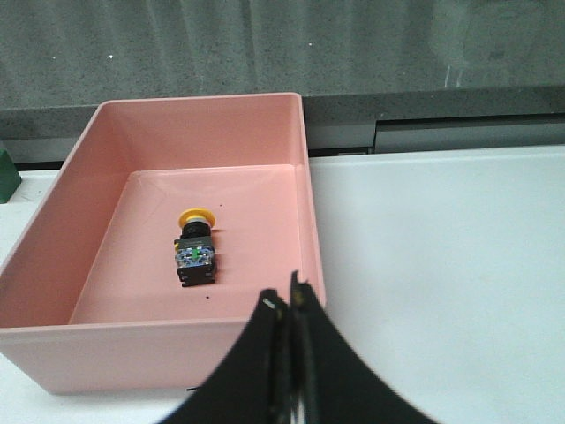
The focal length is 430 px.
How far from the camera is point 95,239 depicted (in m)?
0.467

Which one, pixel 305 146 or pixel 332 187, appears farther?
pixel 332 187

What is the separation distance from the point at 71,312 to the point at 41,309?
4.6 centimetres

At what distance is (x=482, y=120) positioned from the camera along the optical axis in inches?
22.74

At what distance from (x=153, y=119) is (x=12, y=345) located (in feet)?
1.011

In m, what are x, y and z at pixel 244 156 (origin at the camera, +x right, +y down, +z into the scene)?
(-0.046, -0.059, 0.571)

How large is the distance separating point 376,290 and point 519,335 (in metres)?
0.125

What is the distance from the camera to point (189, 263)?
16.39 inches

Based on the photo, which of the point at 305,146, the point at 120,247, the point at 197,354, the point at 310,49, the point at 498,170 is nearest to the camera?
the point at 197,354

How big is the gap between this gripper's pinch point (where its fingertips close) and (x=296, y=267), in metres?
0.332

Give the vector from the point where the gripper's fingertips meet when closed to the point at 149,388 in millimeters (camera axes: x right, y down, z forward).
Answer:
(-109, 119, 239)

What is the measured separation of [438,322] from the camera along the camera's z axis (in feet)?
1.288

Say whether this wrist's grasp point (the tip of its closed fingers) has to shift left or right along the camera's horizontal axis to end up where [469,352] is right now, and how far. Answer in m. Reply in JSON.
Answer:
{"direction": "right", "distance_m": 0.157}

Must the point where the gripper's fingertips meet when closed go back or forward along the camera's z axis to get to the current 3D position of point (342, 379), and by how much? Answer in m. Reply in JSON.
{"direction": "back", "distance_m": 0.044}

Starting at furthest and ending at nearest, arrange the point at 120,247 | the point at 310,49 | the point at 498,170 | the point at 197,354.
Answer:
the point at 310,49
the point at 498,170
the point at 120,247
the point at 197,354

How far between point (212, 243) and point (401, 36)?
44.6 centimetres

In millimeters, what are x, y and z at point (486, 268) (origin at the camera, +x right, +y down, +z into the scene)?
(207, 66, 438)

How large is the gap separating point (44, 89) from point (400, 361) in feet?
1.758

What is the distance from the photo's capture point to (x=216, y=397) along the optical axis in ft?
0.224

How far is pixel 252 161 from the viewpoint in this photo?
0.575 m

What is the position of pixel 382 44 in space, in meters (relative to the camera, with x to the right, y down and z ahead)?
(0.151, -0.230, 0.641)

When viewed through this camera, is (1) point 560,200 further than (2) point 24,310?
Yes

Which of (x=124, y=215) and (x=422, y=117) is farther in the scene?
(x=422, y=117)

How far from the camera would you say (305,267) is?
0.411 m

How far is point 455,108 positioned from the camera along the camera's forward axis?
0.546m

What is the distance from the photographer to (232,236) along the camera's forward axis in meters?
0.483

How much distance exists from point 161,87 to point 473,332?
1.490ft
